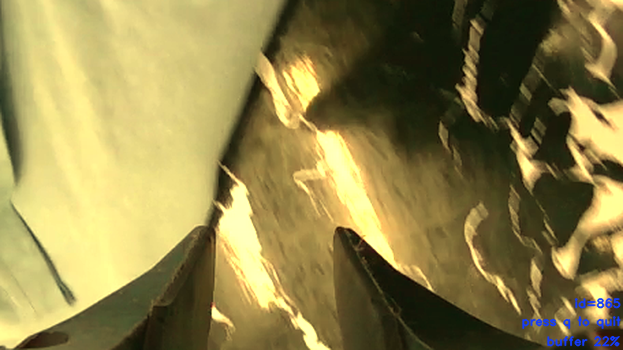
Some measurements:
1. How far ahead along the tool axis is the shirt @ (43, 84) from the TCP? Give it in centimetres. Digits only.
8.0
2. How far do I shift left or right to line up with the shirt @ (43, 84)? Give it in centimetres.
left by 9.1
